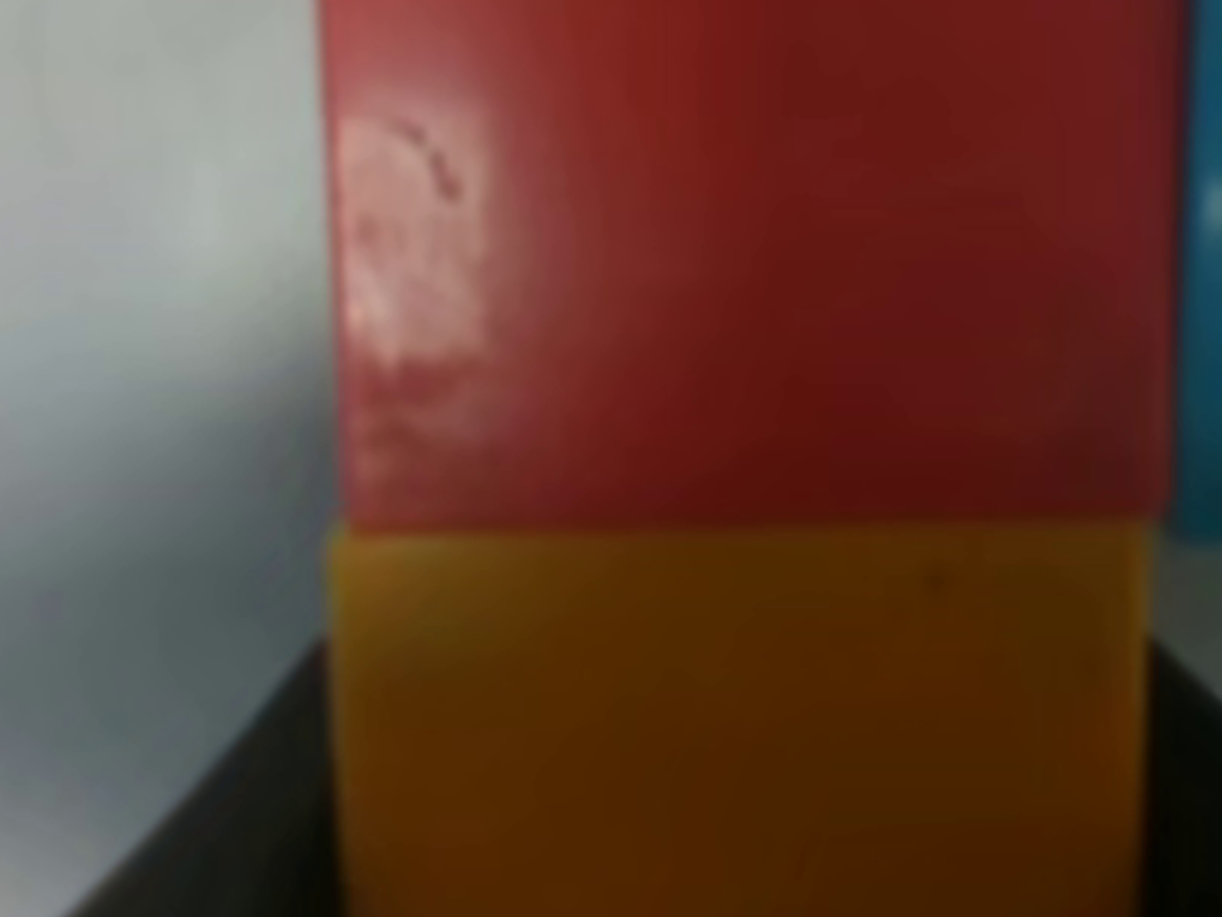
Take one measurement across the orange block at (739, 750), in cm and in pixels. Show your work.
Real size ≈ 4.2 cm
Edge pixels: (333, 750), (1142, 750)
Size in pixels = 1142 − 333 = 809 px
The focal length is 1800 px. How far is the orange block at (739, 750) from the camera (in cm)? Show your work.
Distance = focal length × real size ÷ size in pixels = 1800 × 4.2 ÷ 809 = 9.3 cm
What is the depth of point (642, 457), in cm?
9.2
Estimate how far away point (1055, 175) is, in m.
0.091
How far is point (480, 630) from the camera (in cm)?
9.4
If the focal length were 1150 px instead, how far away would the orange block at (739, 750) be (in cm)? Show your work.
Distance = focal length × real size ÷ size in pixels = 1150 × 4.2 ÷ 809 = 6.0 cm
